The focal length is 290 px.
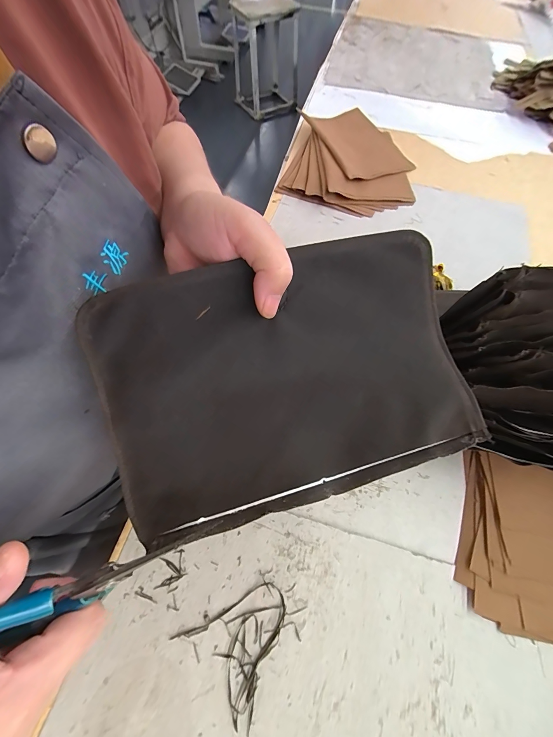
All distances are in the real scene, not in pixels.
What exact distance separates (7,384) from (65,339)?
38mm

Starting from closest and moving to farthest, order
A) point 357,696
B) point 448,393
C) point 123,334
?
point 123,334 < point 448,393 < point 357,696

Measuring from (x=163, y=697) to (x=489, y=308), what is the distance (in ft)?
1.179

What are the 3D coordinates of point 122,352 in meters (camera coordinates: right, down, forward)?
(-0.090, -0.009, 0.172)

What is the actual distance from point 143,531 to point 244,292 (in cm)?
14.7

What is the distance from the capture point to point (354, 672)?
0.219 metres

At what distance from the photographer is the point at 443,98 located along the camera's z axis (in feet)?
2.001

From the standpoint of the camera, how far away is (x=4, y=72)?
0.129 metres

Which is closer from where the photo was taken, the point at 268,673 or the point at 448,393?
the point at 448,393

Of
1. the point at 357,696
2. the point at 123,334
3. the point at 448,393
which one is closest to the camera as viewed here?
the point at 123,334

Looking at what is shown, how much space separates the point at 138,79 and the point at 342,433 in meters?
0.280

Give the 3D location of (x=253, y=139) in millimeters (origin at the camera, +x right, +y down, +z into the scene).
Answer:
(-172, -1670, 2143)

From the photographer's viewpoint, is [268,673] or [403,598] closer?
[268,673]

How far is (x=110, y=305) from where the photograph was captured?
0.166m

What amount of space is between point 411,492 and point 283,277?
236mm

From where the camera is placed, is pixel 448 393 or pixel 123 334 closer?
pixel 123 334

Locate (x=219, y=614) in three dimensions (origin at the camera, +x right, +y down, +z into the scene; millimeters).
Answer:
(-44, 192, 229)

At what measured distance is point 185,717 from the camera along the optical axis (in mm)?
204

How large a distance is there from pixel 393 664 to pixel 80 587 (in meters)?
0.230

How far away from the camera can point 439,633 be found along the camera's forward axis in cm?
23.0

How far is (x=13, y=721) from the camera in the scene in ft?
0.422

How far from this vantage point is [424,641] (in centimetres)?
22.8

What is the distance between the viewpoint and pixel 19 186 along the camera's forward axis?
139 millimetres
